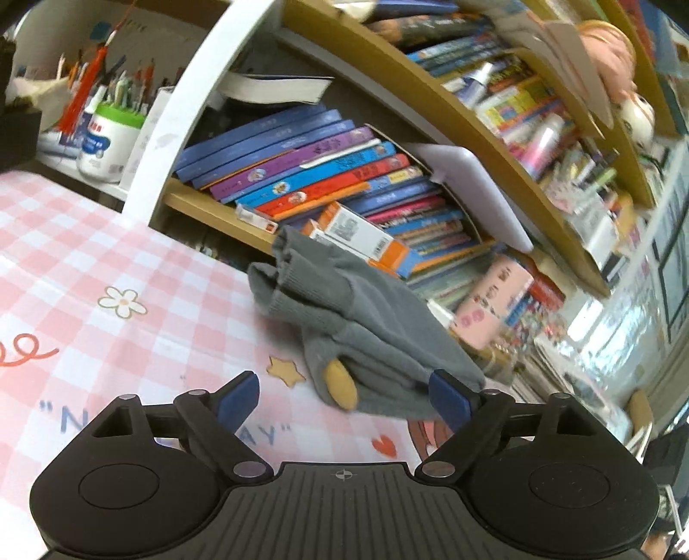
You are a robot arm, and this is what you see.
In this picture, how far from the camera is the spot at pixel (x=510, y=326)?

67.7cm

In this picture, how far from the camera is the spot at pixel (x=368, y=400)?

26.0cm

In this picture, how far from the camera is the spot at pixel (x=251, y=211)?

38.9cm

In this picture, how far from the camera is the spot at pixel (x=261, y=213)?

40.6cm

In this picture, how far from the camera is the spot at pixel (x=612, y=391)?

168.4cm

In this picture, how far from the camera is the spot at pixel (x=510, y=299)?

49.2cm

